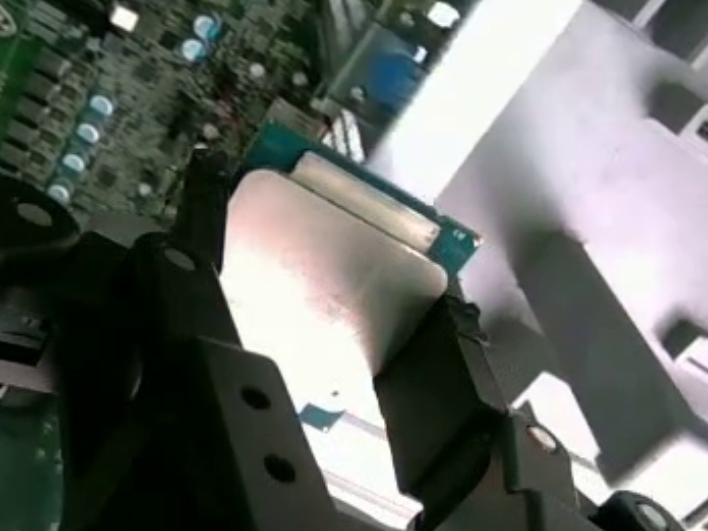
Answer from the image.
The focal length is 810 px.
**depth of pixel (277, 155)
I need it in metres. Digits only.**
0.136

**depth of pixel (627, 432)
I need it in metres. Digits only.**
0.259

**depth of pixel (255, 80)
I need it in metres. Digits only.**
0.304

**depth of pixel (529, 287)
I need it in metres. Digits only.**
0.364

**depth of pixel (277, 314)
I need it in metres. Digits only.**
0.147

